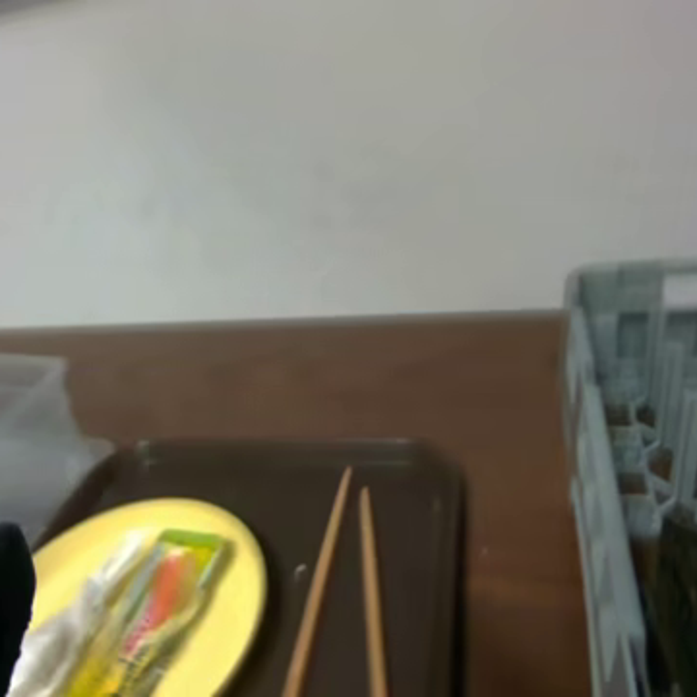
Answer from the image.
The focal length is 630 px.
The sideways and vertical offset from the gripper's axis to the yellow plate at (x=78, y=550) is 7 inches to the left and 10 inches down.
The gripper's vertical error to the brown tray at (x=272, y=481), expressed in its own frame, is 9 inches down.
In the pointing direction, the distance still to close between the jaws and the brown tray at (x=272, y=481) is 13 inches.
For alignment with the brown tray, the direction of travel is left.
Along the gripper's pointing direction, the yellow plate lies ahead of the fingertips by 11 inches.
